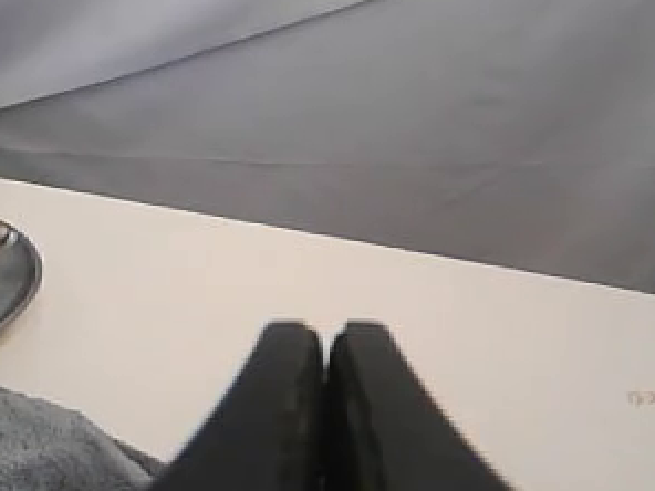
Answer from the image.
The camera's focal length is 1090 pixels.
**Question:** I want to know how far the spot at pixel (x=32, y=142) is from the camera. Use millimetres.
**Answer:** Approximately 1322 mm

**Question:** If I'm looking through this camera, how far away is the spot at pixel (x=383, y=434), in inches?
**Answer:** Approximately 3.6 in

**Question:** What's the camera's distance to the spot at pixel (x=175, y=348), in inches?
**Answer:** Approximately 23.0 in

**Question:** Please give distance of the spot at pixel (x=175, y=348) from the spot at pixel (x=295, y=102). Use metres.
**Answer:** Approximately 0.697 m

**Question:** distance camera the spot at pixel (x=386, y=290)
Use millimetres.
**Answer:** Approximately 670 mm

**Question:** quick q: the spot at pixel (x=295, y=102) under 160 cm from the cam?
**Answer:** Yes

